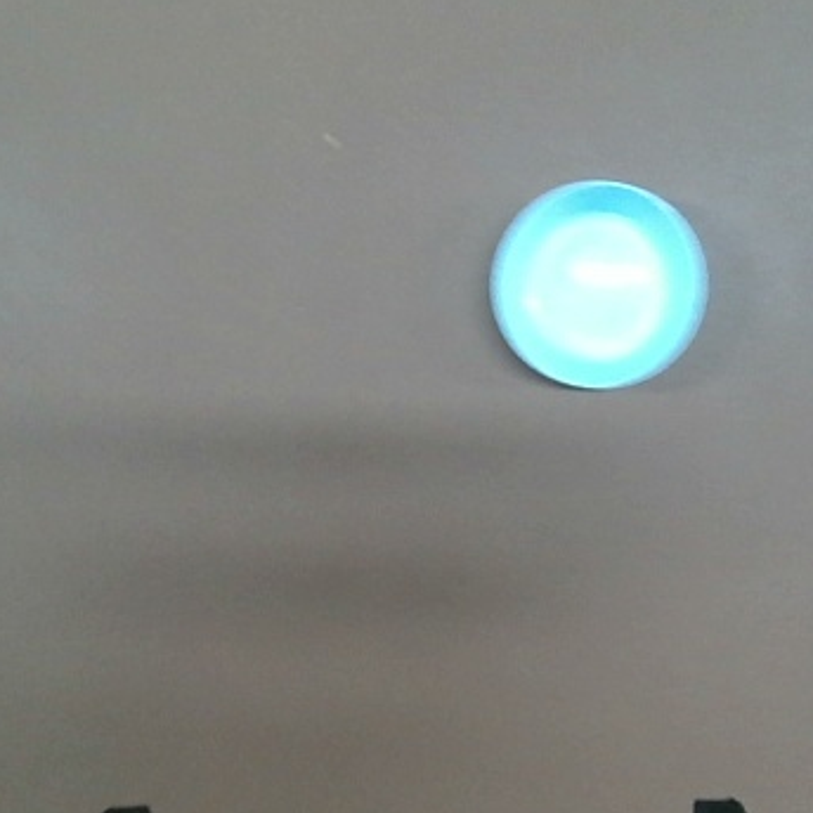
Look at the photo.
- the blue bowl width across: 134 millimeters
- distance from camera to the blue bowl: 576 millimeters
